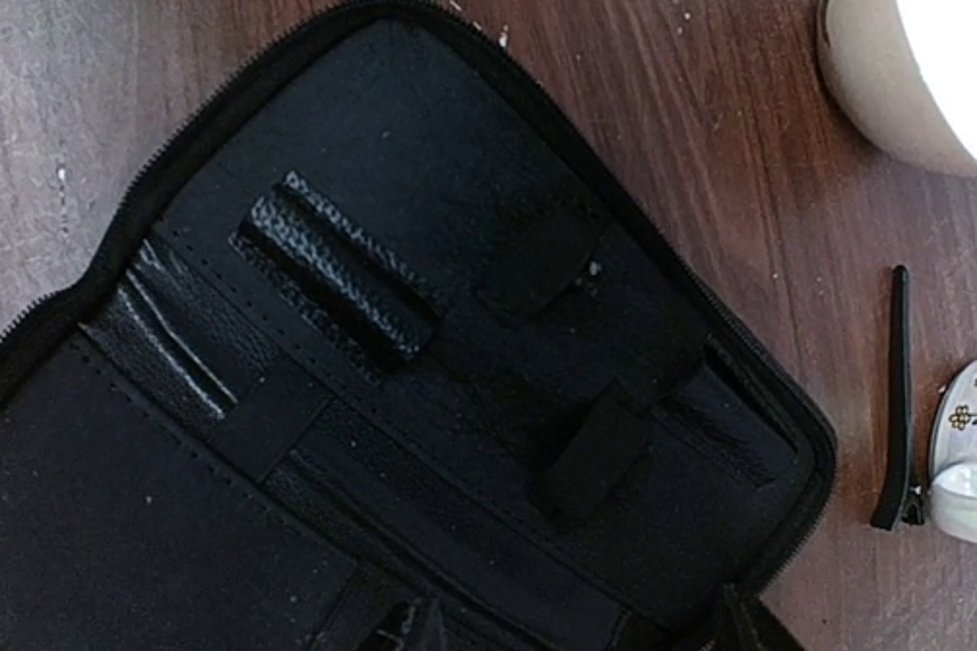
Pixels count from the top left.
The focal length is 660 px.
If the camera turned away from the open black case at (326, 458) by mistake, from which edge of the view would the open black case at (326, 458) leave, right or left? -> Left
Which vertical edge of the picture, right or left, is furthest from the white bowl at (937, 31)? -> Left
